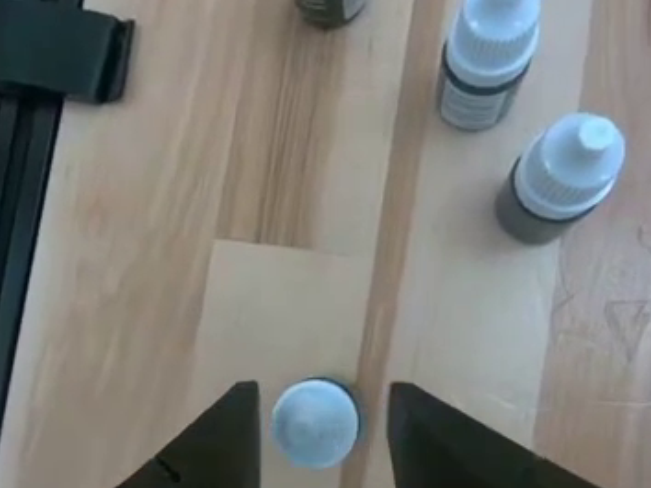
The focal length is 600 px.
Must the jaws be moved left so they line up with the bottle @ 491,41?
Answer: nope
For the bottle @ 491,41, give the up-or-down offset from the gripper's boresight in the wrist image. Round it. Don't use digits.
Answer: up by six centimetres
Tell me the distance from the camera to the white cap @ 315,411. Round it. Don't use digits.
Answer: twelve centimetres
